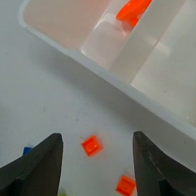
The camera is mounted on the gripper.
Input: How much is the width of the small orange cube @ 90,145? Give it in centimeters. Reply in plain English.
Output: Best guess: 1.9cm.
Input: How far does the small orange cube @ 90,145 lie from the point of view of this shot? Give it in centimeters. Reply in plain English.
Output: 27.3cm or so.
